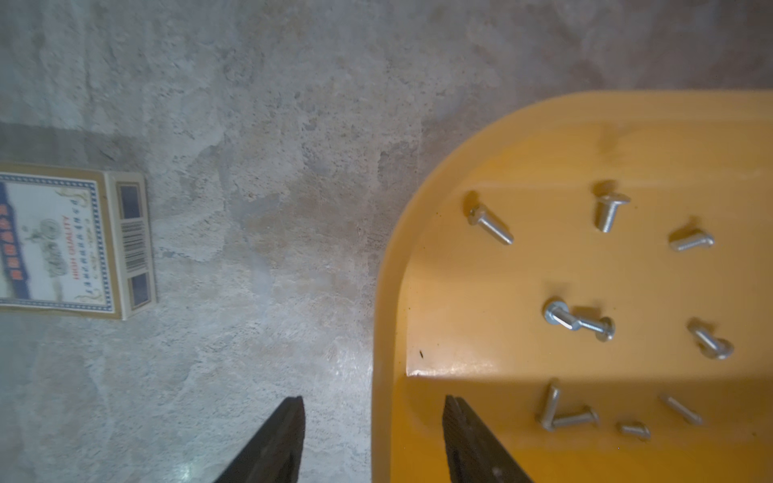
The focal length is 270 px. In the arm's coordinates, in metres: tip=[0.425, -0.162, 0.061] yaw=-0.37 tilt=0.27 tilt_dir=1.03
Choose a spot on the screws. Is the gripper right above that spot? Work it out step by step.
Screws: pixel (579, 323)
Where the gripper would land: (376, 406)
Offset right in the picture ≈ 0.102 m
Offset up in the picture ≈ 0.010 m
Picture right, in the arm's axes = (cos(yaw), sin(yaw)) = (cos(-0.37), sin(-0.37)) = (0.932, -0.362)
Picture up, in the arm's axes = (-sin(yaw), cos(yaw)) = (0.362, 0.932)
Move = offset right × picture right + offset up × picture up = 0.102 × (0.932, -0.362) + 0.010 × (0.362, 0.932) = (0.099, -0.028) m
New position = tip + move = (0.425, -0.162) + (0.099, -0.028) = (0.524, -0.190) m
Distance to move = √(0.099² + (-0.028)²) = 0.103 m
Lined up (within 0.02 m)? 0.103 ≥ 0.02, so no
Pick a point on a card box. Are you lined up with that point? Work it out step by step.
Card box: pixel (71, 238)
Where the gripper would land: (376, 406)
Offset right in the picture ≈ -0.121 m
Offset up in the picture ≈ 0.053 m
Picture right, in the arm's axes = (cos(yaw), sin(yaw)) = (cos(-0.37), sin(-0.37)) = (0.932, -0.362)
Picture up, in the arm's axes = (-sin(yaw), cos(yaw)) = (0.362, 0.932)
Move = offset right × picture right + offset up × picture up = -0.121 × (0.932, -0.362) + 0.053 × (0.362, 0.932) = (-0.094, 0.093) m
New position = tip + move = (0.425, -0.162) + (-0.094, 0.093) = (0.331, -0.069) m
Distance to move = √((-0.094)² + 0.093²) = 0.132 m
Lined up (within 0.02 m)? 0.132 ≥ 0.02, so no
